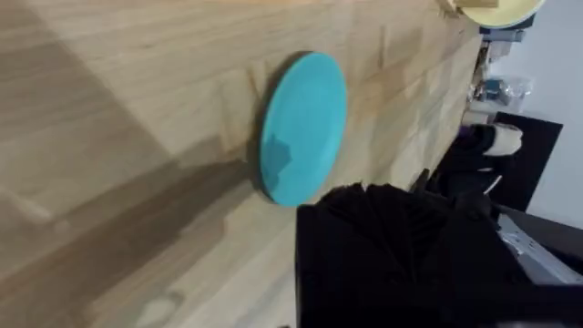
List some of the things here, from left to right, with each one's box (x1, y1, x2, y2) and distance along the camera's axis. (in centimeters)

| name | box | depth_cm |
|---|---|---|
| turquoise plate | [260, 53, 346, 206] | 24.8 |
| clear plastic bag | [473, 76, 534, 113] | 214.3 |

